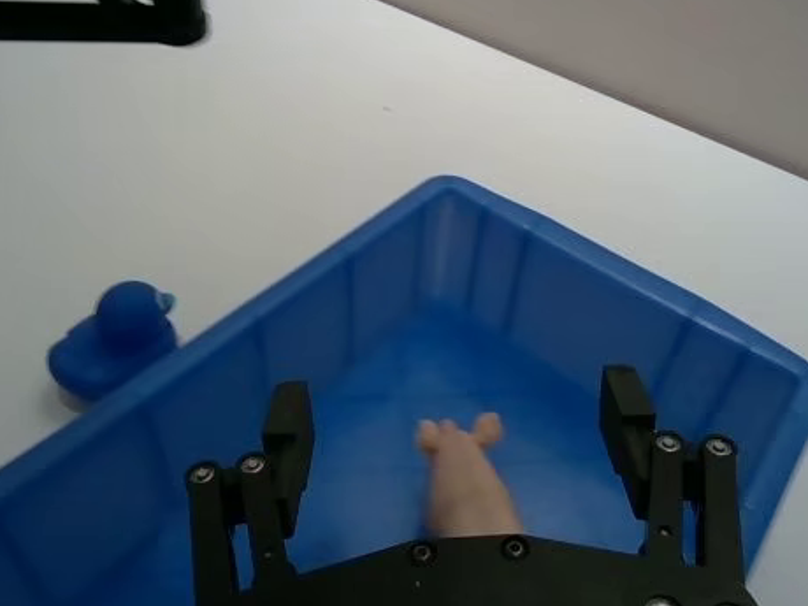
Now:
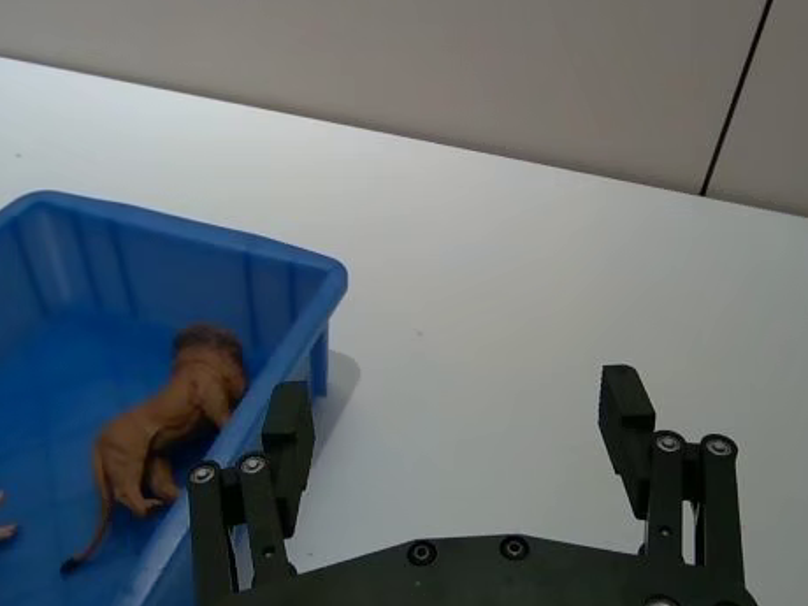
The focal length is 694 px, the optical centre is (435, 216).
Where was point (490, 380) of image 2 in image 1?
out of view
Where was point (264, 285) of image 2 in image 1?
[695, 359]
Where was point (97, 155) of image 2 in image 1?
[462, 125]
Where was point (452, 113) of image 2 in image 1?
out of view
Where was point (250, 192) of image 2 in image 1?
[624, 208]
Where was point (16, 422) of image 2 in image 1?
[382, 428]
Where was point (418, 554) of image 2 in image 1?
on the gripper
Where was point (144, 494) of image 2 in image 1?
hidden
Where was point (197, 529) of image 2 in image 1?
on the gripper
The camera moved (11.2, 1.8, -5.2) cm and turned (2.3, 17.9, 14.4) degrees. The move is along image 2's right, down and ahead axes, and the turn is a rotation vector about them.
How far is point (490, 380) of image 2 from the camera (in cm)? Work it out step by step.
Match in image 1: out of view, so can't triangulate
Estimated depth: about 37.3 cm
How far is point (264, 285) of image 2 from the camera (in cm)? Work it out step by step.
Match in image 1: (695, 359)
Lens distortion: small
Corrected for the turn = (695, 359) rotated by (-2.3, -17.9, -14.4) degrees = (498, 338)
Parallax in x = 498 - 264 = 234 px
Pixels from centre = 498 - 435 = 63 px
Depth = (focal length * move right - pixels from centre * move ahead) / parallax = (694 * 11.2 - 63 * (-5.2)) / 234 = (7772.8 - (-327.6)) / 234 = 8100.4 / 234 = 34.6 cm
